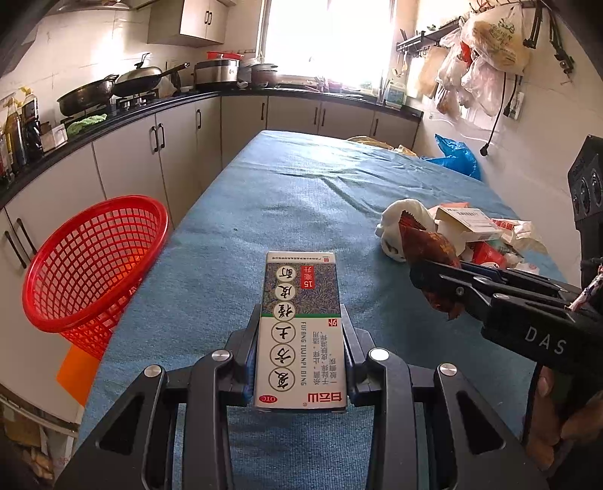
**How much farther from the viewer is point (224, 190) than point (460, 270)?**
167mm

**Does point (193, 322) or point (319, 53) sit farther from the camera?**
point (319, 53)

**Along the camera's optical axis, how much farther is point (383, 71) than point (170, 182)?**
399mm

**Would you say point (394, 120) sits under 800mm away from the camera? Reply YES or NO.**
NO

